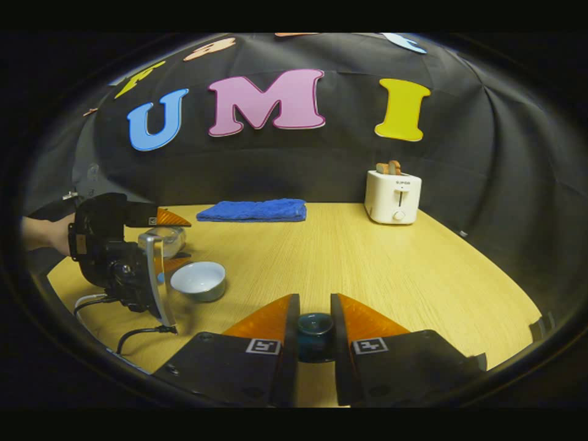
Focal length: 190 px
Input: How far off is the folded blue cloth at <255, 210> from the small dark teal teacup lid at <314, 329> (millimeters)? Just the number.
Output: 480
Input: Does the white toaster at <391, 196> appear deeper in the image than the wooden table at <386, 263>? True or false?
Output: true
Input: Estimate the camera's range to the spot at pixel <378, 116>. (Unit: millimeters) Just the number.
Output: 421
